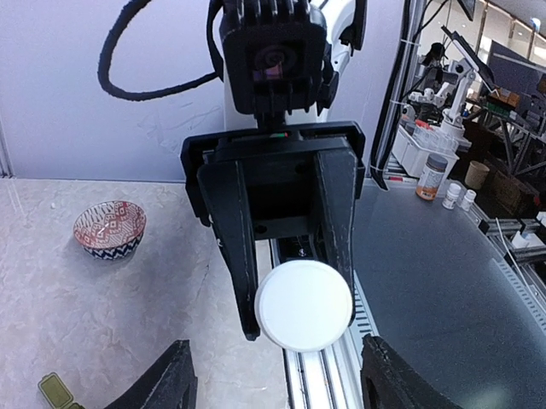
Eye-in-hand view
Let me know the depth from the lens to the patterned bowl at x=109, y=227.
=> 450 millimetres
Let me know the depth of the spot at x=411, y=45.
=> 557 millimetres
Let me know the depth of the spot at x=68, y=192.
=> 547 millimetres
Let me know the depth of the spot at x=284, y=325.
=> 83 millimetres
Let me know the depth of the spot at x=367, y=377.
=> 86 millimetres
